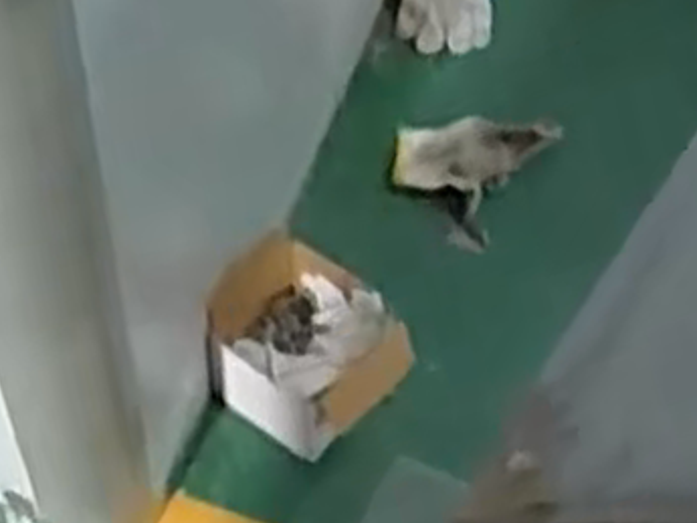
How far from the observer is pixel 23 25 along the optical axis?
2.664 feet

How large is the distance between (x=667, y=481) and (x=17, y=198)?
1.692ft

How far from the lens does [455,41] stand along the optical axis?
5.832 ft

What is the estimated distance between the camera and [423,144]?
1.664 m

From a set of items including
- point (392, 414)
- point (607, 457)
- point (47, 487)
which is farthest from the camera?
point (392, 414)

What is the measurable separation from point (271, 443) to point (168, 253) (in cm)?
24.6

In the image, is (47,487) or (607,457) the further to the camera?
(47,487)

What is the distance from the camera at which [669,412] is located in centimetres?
55.8

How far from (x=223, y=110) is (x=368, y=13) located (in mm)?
232

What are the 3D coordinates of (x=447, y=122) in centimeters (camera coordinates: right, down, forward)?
(10.9, -15.3, 170.5)

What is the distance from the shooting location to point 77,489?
1.294 m

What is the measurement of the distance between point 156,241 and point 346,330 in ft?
0.860

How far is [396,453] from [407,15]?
0.555 metres

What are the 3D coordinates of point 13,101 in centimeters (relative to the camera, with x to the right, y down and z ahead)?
(-18.8, -8.9, 86.0)

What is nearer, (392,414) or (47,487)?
(47,487)

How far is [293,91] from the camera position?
1585 mm

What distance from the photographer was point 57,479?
1.279 meters

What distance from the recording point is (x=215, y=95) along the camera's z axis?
1.549 meters

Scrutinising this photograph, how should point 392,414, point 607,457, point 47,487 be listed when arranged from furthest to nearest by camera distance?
point 392,414
point 47,487
point 607,457

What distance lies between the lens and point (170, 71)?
102.7 cm

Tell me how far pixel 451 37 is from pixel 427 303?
375 mm

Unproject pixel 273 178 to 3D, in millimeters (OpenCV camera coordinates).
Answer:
(-78, -86, 1609)
